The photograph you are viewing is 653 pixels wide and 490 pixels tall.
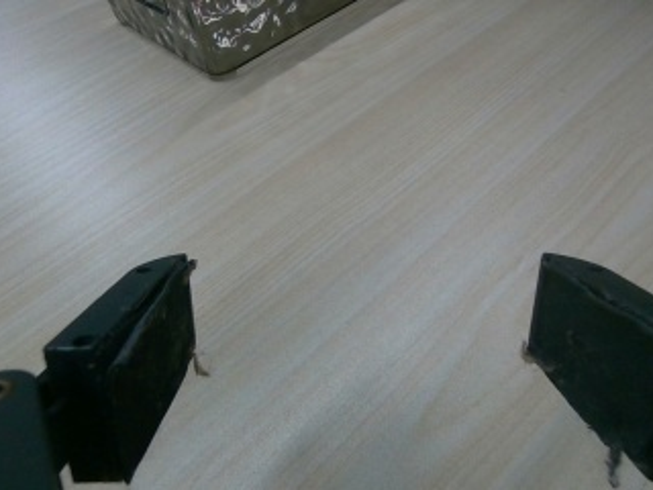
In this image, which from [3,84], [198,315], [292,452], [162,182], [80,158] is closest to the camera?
[292,452]

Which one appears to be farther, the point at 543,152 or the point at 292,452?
the point at 543,152

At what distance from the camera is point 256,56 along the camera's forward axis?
27.4 centimetres

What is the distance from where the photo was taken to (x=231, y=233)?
193 mm

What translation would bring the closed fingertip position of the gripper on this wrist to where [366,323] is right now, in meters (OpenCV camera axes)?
(0.005, 0.020, 0.044)

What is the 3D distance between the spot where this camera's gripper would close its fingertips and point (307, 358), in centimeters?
5.3

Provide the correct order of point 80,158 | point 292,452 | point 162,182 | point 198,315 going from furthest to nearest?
point 80,158, point 162,182, point 198,315, point 292,452

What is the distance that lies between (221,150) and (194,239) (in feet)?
0.198

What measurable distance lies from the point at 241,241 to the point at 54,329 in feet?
0.265

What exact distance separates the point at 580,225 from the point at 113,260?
0.637 feet

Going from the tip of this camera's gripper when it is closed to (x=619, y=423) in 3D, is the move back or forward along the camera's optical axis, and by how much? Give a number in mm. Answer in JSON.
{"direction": "back", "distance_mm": 39}

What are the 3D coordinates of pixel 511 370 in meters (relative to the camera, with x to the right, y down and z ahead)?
(0.059, 0.040, 0.141)

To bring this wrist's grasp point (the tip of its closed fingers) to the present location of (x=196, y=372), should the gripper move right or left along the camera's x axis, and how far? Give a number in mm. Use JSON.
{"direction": "left", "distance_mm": 55}

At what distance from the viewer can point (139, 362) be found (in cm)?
7.4

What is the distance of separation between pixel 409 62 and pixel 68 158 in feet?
0.662

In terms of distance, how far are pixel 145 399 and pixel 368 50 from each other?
0.254 m

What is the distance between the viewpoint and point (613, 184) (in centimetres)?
18.3

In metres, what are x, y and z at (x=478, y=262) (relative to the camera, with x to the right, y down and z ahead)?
(0.058, 0.007, 0.168)

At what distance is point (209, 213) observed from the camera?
20.3cm

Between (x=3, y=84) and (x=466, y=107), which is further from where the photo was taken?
(x=3, y=84)

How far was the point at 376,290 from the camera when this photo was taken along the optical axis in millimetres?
166

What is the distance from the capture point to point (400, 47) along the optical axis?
27.1 cm

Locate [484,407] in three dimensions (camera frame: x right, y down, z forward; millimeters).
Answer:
(48, 50, 135)

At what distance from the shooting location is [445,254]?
0.565 ft

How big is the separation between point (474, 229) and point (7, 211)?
0.227 m

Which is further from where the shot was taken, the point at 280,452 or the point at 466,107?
the point at 466,107

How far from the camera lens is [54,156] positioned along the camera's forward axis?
24.8cm
